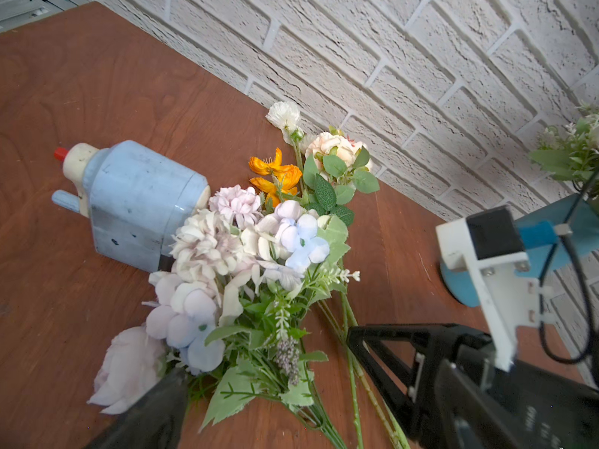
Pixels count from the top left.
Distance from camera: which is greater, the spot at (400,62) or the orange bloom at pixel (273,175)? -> The spot at (400,62).
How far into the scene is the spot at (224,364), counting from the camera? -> 185 millimetres.
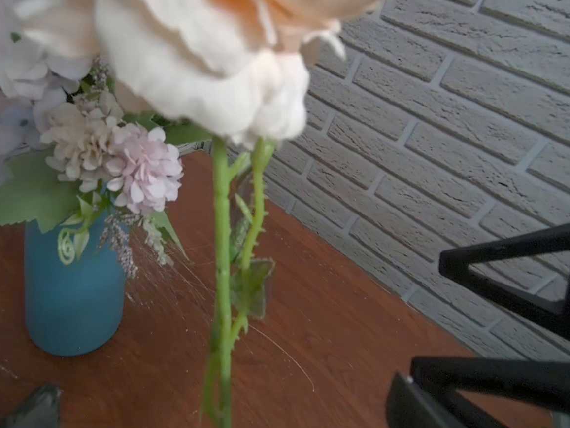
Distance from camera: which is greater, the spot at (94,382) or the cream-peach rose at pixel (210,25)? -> The spot at (94,382).
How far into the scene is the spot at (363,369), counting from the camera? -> 468 millimetres.
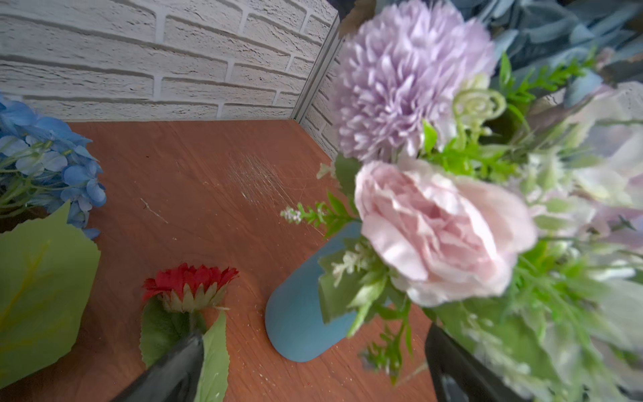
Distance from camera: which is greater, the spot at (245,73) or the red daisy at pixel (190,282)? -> The spot at (245,73).
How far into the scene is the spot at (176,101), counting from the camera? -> 461 millimetres.
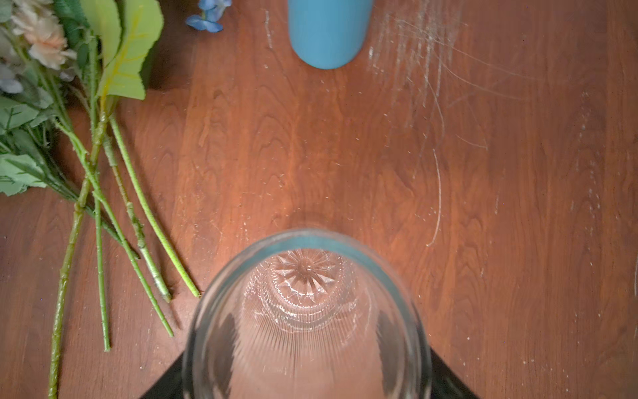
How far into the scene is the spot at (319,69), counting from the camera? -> 302 millimetres.
